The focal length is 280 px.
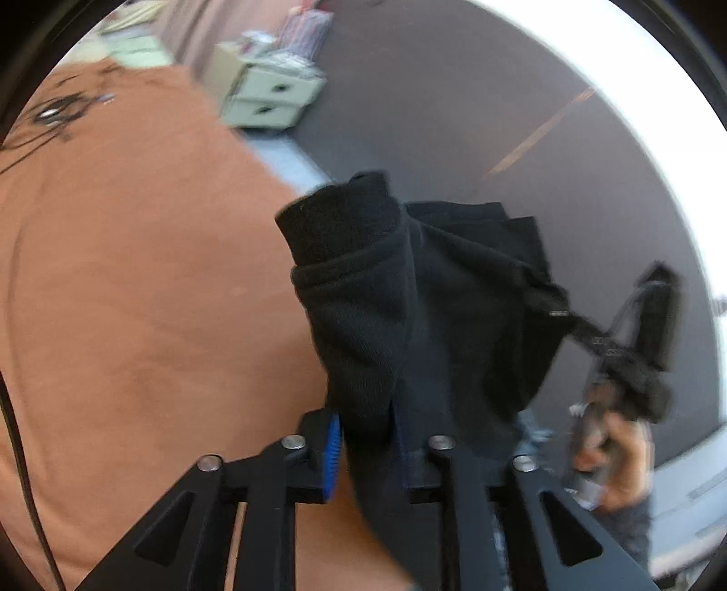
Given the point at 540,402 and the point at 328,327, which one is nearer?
the point at 328,327

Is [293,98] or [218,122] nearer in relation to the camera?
[218,122]

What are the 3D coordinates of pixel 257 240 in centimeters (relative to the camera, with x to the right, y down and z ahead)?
(-11.3, -7.7, 27.1)

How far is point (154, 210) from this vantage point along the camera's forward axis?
208 millimetres

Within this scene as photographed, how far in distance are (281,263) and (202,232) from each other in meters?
0.090

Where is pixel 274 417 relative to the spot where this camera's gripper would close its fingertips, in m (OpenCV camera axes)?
(-0.069, 0.043, 0.063)

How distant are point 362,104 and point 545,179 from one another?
30.57 inches

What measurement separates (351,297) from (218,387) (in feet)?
0.486

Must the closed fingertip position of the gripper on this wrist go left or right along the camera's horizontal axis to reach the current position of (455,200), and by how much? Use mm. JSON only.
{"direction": "right", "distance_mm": 331}

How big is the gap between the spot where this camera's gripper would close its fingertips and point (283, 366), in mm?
113

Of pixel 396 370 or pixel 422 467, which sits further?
pixel 396 370

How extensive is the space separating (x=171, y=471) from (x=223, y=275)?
171mm

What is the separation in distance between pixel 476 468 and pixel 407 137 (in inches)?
44.14

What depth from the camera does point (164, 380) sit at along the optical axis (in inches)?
6.17

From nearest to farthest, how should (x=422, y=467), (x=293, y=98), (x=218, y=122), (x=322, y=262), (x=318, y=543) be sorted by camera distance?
(x=422, y=467) < (x=322, y=262) < (x=318, y=543) < (x=218, y=122) < (x=293, y=98)

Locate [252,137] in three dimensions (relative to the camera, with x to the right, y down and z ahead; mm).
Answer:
(-552, -863, 1090)

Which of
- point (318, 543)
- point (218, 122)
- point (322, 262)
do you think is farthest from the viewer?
point (218, 122)

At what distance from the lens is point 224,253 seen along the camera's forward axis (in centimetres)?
23.9

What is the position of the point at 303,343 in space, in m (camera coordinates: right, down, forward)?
(-0.055, 0.026, 0.244)

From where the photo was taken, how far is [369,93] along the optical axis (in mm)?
888

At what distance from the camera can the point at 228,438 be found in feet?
0.543

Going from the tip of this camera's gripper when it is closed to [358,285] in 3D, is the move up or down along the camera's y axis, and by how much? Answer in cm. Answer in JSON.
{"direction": "up", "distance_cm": 4.4}

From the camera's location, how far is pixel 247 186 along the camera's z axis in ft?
0.978

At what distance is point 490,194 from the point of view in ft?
2.780

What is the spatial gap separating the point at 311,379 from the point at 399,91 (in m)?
1.114

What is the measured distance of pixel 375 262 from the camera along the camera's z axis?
8.9cm

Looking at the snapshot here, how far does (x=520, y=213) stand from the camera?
81.5 centimetres
